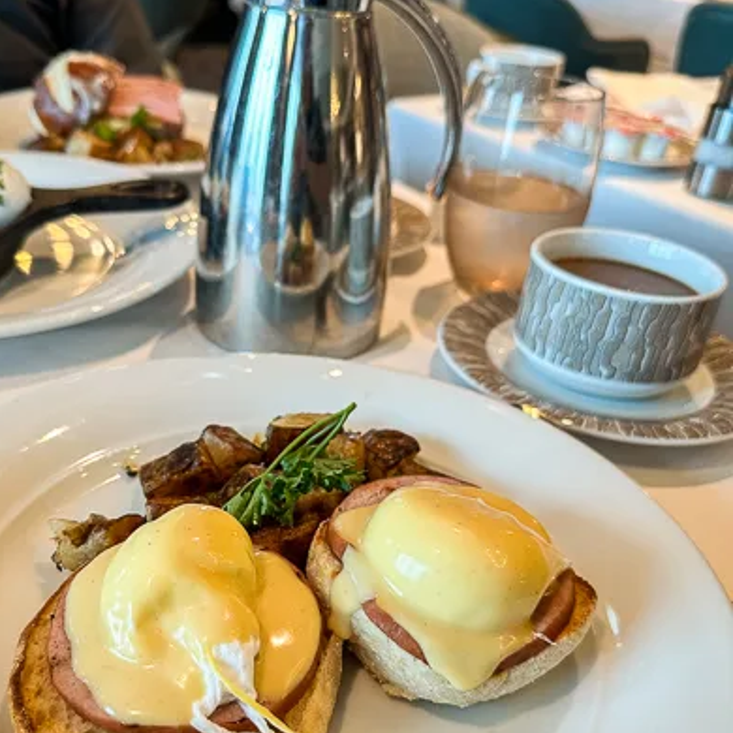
The camera sees the coffee cup at (x=617, y=311) at a depth of 60.3 centimetres.
The distance from the camera to the plate of food in background at (x=91, y=124) comes out to 92.8 centimetres.
From the viewpoint, the spot at pixel (x=121, y=393) is farther than the spot at pixel (x=40, y=694) by approximately 12.8 centimetres.
The silver coffee carafe at (x=307, y=149) sits 60.5 centimetres from the camera.
From the look of it, the spot at pixel (x=350, y=343) is 66.4 centimetres from the camera.
From the silver coffee carafe at (x=307, y=149) to the plate of food in background at (x=91, y=124) it is 37.3 centimetres.
From where the picture was taken, the spot at pixel (x=331, y=168) is about 61.3 centimetres away.
